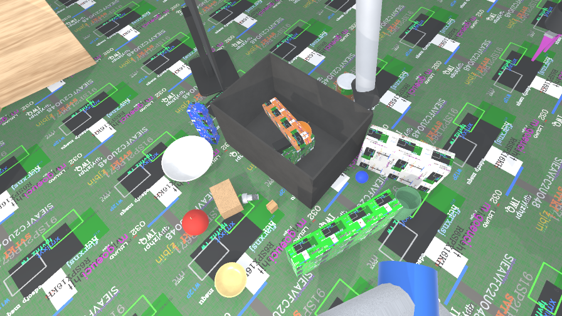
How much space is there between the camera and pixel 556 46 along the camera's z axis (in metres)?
1.145

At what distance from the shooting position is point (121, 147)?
105.4 cm

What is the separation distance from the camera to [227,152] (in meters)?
1.015

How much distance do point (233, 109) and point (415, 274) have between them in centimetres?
70.0

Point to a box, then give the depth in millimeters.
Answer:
(342, 232), 672 millimeters

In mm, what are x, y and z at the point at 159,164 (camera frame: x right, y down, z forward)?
(-423, 23, 1009)

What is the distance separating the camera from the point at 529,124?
98.8 centimetres

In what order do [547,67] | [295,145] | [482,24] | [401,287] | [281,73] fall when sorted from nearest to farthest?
1. [401,287]
2. [295,145]
3. [281,73]
4. [547,67]
5. [482,24]

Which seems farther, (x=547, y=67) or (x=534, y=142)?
(x=547, y=67)

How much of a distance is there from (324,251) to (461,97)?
81.3 centimetres

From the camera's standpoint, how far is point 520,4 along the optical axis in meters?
1.275

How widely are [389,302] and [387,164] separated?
0.536m

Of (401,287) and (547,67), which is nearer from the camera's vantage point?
(401,287)

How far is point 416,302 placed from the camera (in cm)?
41.0

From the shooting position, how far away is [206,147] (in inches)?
39.61

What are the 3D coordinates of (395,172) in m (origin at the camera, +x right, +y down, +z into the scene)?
(0.347, 0.043, 0.884)

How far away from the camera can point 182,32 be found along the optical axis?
4.376 feet

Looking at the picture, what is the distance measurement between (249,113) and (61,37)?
0.804 m
